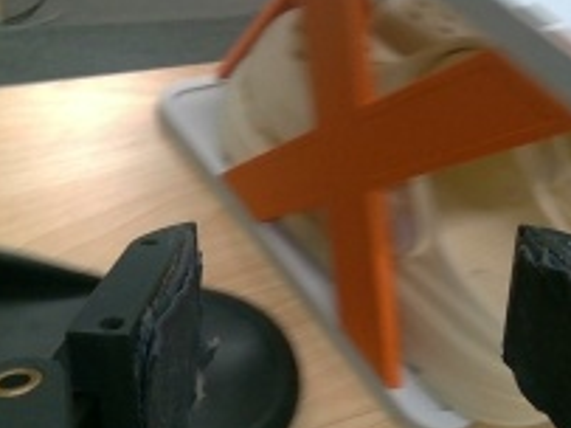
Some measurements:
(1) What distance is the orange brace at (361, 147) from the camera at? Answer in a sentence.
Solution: The orange brace at (361, 147) has a depth from the camera of 23.5 cm.
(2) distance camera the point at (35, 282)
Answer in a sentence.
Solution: From the lens, the point at (35, 282) is about 23.6 cm away.
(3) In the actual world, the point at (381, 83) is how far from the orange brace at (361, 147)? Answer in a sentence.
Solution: The direct distance between the point at (381, 83) and the orange brace at (361, 147) works out to 2.5 cm.
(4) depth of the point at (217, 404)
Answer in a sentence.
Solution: In camera coordinates, the point at (217, 404) has a depth of 22.5 cm.
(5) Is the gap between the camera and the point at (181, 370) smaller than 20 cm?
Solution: Yes.
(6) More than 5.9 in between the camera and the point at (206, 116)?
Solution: Yes.
